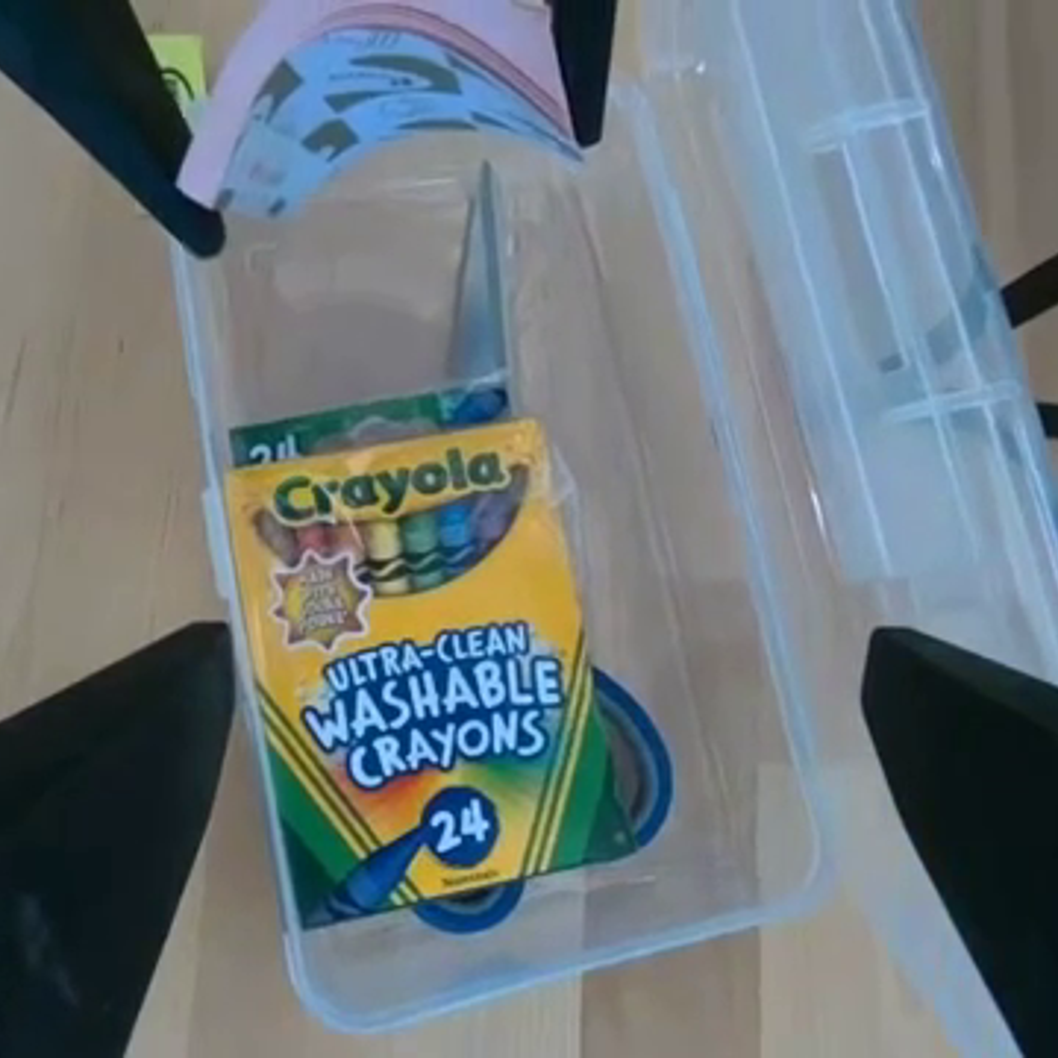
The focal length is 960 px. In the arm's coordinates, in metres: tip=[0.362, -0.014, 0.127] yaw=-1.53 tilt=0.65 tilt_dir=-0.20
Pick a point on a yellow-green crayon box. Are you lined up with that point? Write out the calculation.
Yellow-green crayon box: at (409, 662)
Where the gripper would land if lowered straight down: (420, 732)
Error right in the image ≈ -0.002 m
Error up in the image ≈ 0.014 m
Image right, in the arm's axes = (cos(yaw), sin(yaw)) = (cos(-1.53), sin(-1.53)) = (0.041, -0.999)
Image up, in the arm's axes = (-sin(yaw), cos(yaw)) = (0.999, 0.041)
Move = error right × image right + error up × image up = -0.002 × (0.041, -0.999) + 0.014 × (0.999, 0.041) = (0.014, 0.003) m
New position = tip + move = (0.362, -0.014) + (0.014, 0.003) = (0.376, -0.011) m
Distance to move = √(0.014² + 0.003²) = 0.014 m
Lined up (within 0.02 m)? 0.014 < 0.02, so yes
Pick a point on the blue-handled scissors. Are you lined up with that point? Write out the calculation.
Blue-handled scissors: at (480, 268)
Where the gripper would land if lowered straight down: (420, 732)
Error right in the image ≈ 0.021 m
Error up in the image ≈ 0.130 m
Image right, in the arm's axes = (cos(yaw), sin(yaw)) = (cos(-1.53), sin(-1.53)) = (0.041, -0.999)
Image up, in the arm's axes = (-sin(yaw), cos(yaw)) = (0.999, 0.041)
Move = error right × image right + error up × image up = 0.021 × (0.041, -0.999) + 0.130 × (0.999, 0.041) = (0.131, -0.016) m
New position = tip + move = (0.362, -0.014) + (0.131, -0.016) = (0.493, -0.030) m
Distance to move = √(0.131² + (-0.016)²) = 0.132 m
Lined up (within 0.02 m)? 0.132 ≥ 0.02, so no
